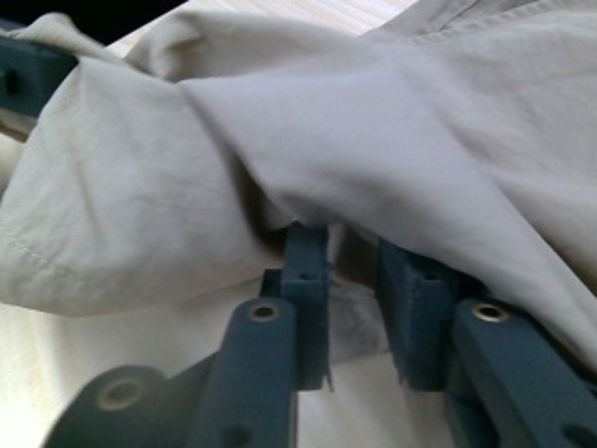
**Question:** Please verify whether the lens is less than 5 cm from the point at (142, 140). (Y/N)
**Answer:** N

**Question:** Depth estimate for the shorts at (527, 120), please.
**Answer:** ~14.4 cm

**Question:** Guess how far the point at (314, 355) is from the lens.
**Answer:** ~7.8 cm

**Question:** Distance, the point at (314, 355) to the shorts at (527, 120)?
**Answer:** ~12.1 cm

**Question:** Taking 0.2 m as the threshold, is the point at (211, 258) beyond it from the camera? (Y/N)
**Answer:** N

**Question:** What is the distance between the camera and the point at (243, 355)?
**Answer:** ~5.9 cm

